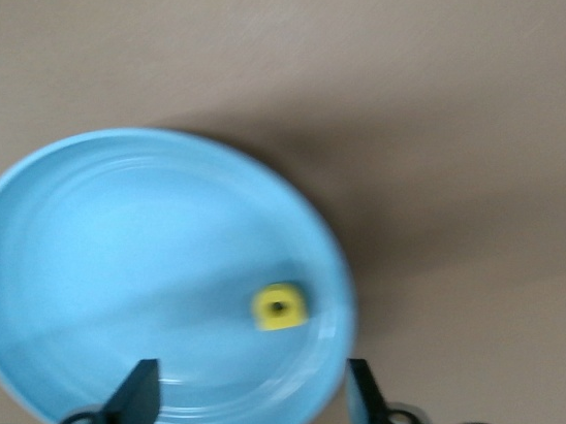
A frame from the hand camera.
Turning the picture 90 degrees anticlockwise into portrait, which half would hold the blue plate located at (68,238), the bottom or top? bottom
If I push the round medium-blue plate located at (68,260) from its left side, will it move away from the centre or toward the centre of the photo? toward the centre
